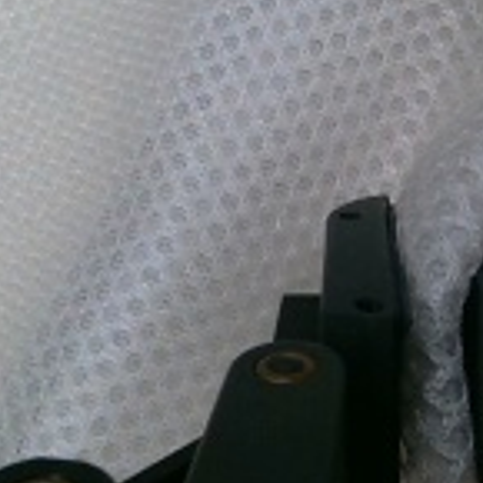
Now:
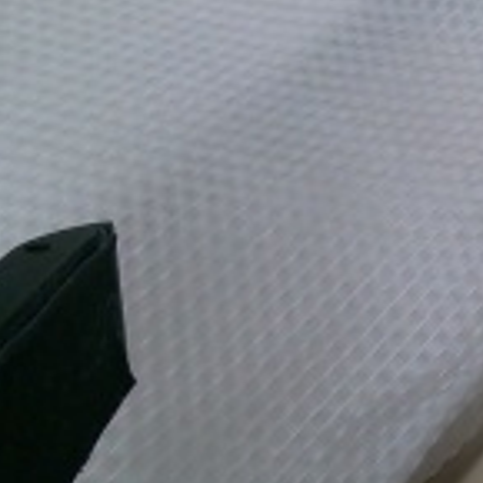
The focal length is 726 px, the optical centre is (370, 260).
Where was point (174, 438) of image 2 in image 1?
out of view
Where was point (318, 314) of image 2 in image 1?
out of view
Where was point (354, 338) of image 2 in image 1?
out of view
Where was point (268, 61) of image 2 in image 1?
out of view
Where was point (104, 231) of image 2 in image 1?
on the gripper
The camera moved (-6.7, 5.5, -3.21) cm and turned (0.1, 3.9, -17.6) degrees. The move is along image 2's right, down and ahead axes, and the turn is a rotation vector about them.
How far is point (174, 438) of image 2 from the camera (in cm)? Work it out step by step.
In image 1: out of view, so can't triangulate
Depth by eye ~ 15.0 cm
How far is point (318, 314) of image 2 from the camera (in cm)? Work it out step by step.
In image 1: out of view, so can't triangulate
Depth by eye ~ 15.7 cm
